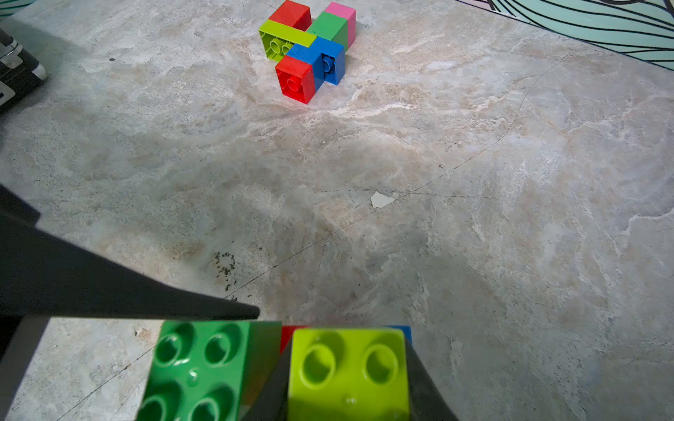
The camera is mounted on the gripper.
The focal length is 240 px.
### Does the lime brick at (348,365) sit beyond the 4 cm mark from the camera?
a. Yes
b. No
a

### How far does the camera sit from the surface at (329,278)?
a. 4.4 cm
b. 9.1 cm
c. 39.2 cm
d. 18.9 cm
d

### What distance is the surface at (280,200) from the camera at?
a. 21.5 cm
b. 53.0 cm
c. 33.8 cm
a

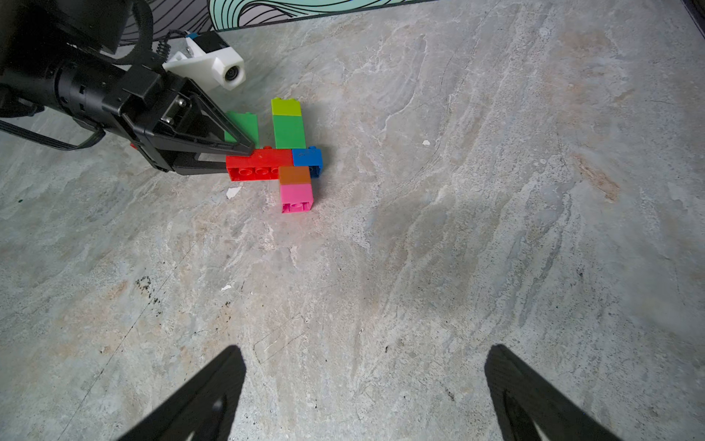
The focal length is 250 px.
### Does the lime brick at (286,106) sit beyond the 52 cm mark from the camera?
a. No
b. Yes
a

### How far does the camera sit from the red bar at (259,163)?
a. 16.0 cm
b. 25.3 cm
b

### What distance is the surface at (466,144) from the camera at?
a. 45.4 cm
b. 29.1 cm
b

